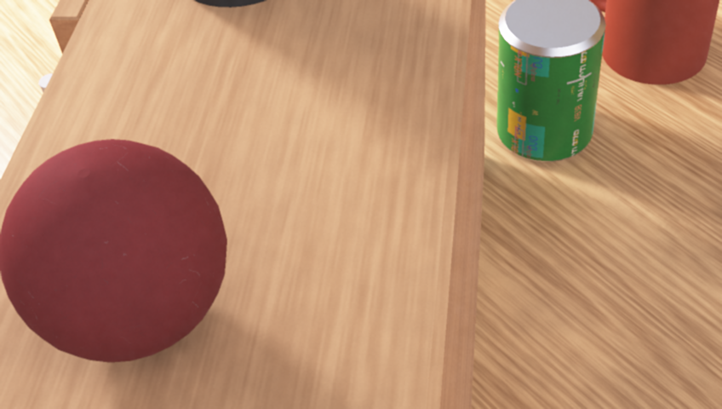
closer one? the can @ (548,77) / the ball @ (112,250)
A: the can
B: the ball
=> B
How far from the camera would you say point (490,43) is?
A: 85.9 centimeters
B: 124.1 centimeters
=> A
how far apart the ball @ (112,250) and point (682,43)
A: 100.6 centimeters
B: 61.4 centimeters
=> B
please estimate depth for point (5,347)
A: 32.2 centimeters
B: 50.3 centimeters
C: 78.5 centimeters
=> A
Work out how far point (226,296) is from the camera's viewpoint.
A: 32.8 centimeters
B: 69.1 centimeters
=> A
